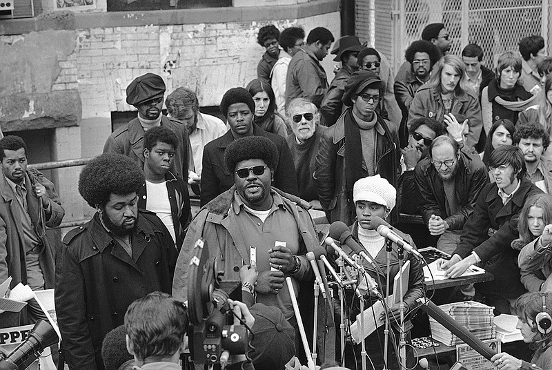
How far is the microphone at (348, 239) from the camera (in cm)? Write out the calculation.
Opposite edges: (328, 230), (377, 266)
Real size parallel to the image plane ≈ 35.9 cm
Apparent size = √((377 − 328)² + (266 − 230)²) = 61 px
Focal length ≈ 910 px
Depth = focal length × real size / apparent size = 910 × 35.9 / 61 = 535.6 cm
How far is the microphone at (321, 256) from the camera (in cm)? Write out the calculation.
Opposite edges: (318, 245), (341, 287)
Real size parallel to the image plane ≈ 25.9 cm
Apparent size = √((341 − 318)² + (287 − 245)²) = 48 px
Depth = focal length × real size / apparent size = 910 × 25.9 / 48 = 491.0 cm
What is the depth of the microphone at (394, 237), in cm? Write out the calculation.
Opposite edges: (373, 217), (423, 262)
Real size parallel to the image plane ≈ 36.3 cm
Apparent size = √((423 − 373)² + (262 − 217)²) = 67 px
Depth = focal length × real size / apparent size = 910 × 36.3 / 67 = 493.0 cm
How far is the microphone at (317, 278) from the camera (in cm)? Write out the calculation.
Opposite edges: (308, 252), (326, 298)
Real size parallel to the image plane ≈ 26.3 cm
Apparent size = √((326 − 308)² + (298 − 252)²) = 49 px
Depth = focal length × real size / apparent size = 910 × 26.3 / 49 = 488.4 cm
